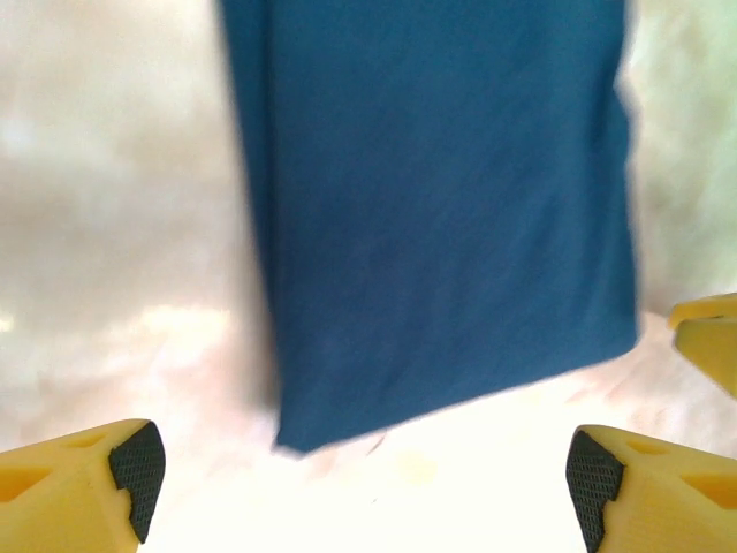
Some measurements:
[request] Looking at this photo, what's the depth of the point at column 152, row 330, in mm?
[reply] About 134mm.
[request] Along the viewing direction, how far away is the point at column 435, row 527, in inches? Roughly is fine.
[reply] About 7in.
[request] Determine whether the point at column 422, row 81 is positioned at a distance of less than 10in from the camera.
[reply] Yes.
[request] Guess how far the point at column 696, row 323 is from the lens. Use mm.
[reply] About 210mm.
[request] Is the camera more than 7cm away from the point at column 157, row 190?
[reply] Yes.
